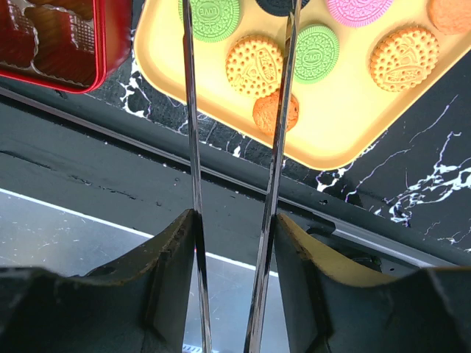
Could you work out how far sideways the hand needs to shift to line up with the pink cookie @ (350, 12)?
7.8 centimetres to the right

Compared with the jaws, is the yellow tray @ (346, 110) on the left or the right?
right

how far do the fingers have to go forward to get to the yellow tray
13.2 centimetres

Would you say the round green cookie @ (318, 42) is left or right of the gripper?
right

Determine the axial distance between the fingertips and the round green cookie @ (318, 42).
13.3 centimetres

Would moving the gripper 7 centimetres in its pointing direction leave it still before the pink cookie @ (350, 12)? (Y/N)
Y

